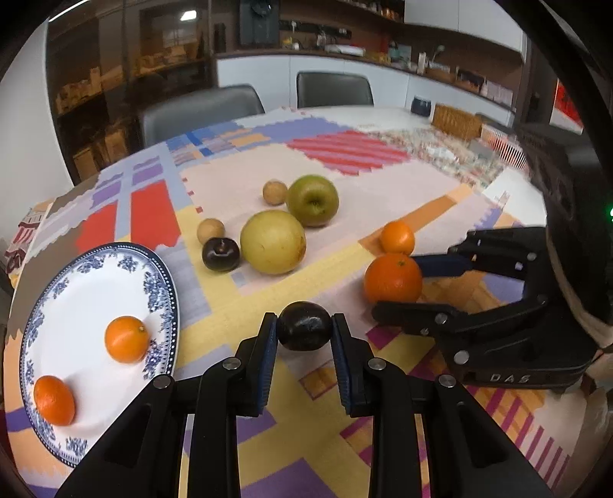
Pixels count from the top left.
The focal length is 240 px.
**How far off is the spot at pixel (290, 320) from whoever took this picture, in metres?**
0.112 metres

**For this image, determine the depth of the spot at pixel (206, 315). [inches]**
6.2 inches

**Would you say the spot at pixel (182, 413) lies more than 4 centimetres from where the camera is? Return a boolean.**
True

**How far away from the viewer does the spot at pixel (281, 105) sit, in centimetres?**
105.7 centimetres

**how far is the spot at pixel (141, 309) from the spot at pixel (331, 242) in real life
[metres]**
0.172 metres

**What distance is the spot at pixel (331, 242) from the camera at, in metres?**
0.212 metres

